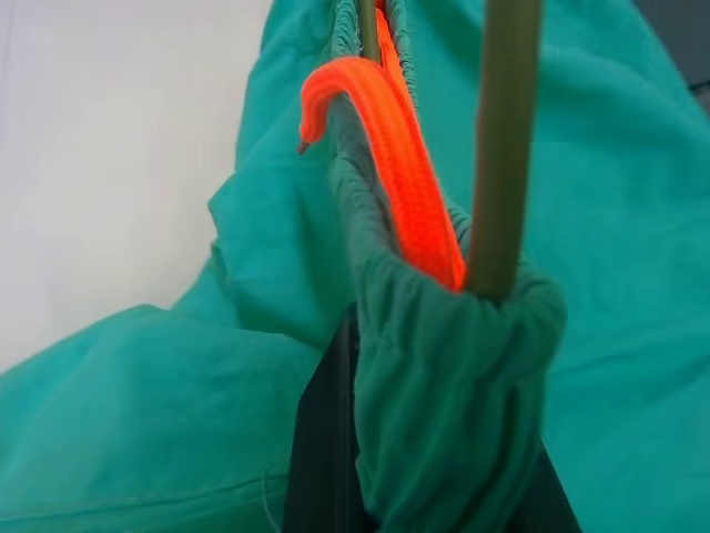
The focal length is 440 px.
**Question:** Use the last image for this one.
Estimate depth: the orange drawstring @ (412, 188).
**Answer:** Around 6.4 centimetres

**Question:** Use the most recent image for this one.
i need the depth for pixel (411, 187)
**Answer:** Around 6.4 centimetres

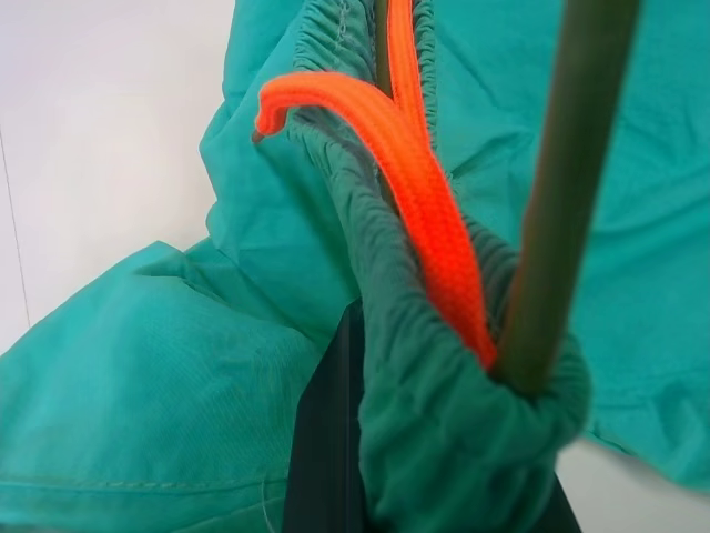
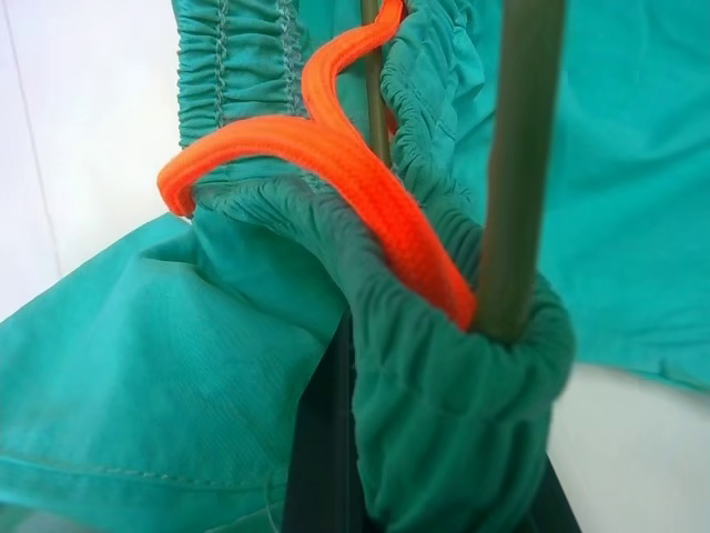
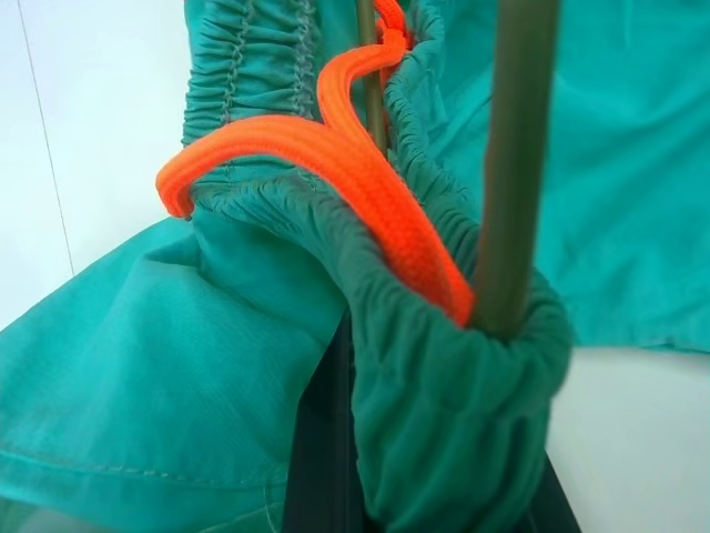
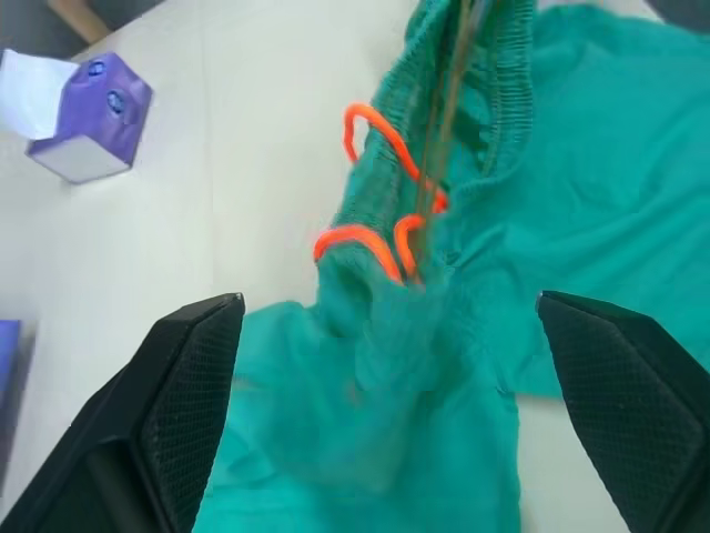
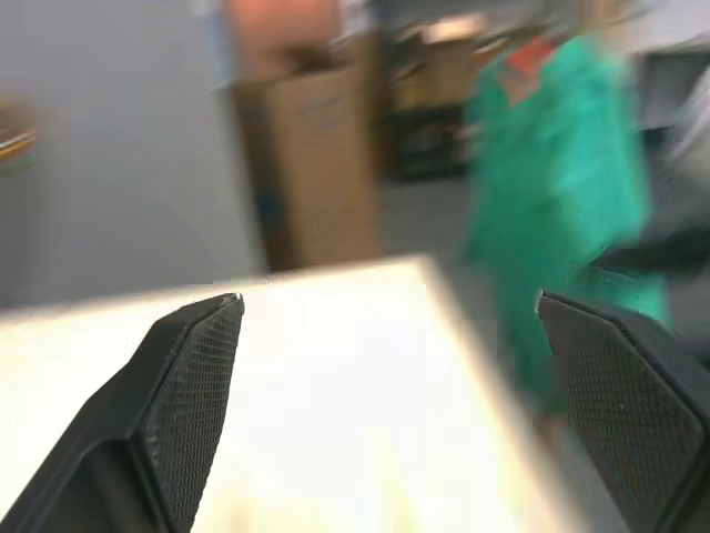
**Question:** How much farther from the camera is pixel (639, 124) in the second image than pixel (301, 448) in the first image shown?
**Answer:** 11.5 centimetres

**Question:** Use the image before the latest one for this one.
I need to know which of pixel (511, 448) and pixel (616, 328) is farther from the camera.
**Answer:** Pixel (511, 448)

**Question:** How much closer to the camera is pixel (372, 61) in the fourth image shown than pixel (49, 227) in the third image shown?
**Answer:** 13.3 centimetres

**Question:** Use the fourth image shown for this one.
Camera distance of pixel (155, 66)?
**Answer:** Around 21.7 centimetres

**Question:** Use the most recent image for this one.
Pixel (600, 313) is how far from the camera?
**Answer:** Around 8.1 centimetres

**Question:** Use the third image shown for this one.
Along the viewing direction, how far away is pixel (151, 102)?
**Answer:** Around 21.4 centimetres

